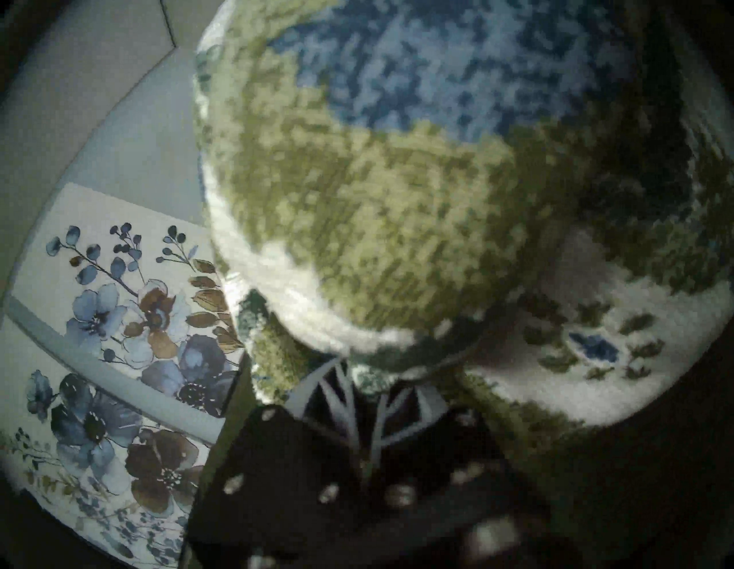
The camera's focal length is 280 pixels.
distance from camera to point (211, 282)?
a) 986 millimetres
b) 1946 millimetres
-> a
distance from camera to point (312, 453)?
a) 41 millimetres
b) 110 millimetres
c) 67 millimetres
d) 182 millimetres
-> c
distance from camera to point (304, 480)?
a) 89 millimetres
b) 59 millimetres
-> b
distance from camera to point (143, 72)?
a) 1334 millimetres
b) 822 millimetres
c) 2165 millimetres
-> a
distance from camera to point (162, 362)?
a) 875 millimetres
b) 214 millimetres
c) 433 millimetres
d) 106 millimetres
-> a
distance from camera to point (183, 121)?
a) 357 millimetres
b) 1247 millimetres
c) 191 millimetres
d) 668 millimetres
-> b
